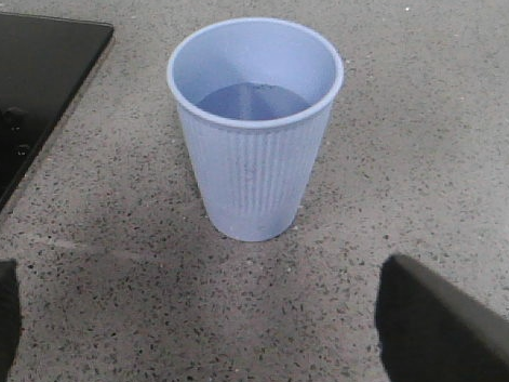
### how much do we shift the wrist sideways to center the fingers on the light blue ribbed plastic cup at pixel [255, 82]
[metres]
0.029 metres to the right, approximately.

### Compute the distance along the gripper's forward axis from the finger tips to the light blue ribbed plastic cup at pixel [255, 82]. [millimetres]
181 millimetres.

